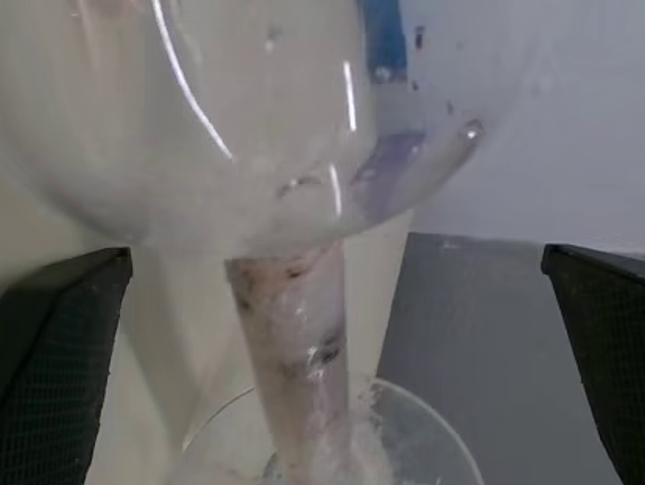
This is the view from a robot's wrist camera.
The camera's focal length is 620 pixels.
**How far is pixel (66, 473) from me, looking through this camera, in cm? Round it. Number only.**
7

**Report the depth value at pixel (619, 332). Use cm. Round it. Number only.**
9

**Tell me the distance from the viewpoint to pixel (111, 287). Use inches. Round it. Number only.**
3

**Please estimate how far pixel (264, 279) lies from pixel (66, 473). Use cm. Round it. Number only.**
4

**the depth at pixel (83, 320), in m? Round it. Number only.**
0.08

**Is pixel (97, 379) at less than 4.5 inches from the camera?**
yes

